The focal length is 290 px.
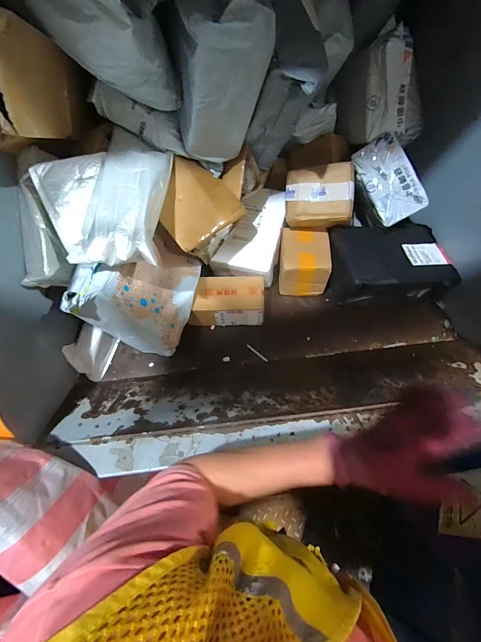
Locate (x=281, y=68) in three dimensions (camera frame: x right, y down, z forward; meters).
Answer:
(0.069, -0.422, 0.482)

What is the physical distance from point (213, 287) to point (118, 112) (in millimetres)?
430

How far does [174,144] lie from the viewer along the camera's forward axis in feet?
2.069

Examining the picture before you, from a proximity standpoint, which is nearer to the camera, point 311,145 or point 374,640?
point 374,640

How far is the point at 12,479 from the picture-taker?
421mm

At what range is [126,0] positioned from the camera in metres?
0.406

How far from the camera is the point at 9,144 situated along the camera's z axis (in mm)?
511

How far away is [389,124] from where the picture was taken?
2.301 feet

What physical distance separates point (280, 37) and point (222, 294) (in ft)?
1.640

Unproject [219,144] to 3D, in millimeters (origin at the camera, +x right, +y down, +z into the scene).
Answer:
(-45, -375, 611)

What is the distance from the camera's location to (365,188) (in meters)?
0.746

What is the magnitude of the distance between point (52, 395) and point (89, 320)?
0.292 meters

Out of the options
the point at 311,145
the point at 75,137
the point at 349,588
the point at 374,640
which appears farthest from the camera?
the point at 311,145

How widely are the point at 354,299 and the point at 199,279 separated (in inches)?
16.79

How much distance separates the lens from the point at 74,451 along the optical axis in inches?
21.39

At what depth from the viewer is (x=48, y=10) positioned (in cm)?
43.1

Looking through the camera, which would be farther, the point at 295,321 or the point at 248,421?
the point at 295,321

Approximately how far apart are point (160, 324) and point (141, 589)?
1.600 ft

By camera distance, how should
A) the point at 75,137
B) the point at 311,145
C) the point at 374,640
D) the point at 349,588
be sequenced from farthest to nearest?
the point at 311,145
the point at 75,137
the point at 349,588
the point at 374,640

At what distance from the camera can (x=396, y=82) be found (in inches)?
25.95

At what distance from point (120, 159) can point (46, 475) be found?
585 mm

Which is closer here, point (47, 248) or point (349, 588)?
point (349, 588)

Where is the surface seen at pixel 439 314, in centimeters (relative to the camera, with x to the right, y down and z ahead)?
(54.5, -1.7, 79.1)
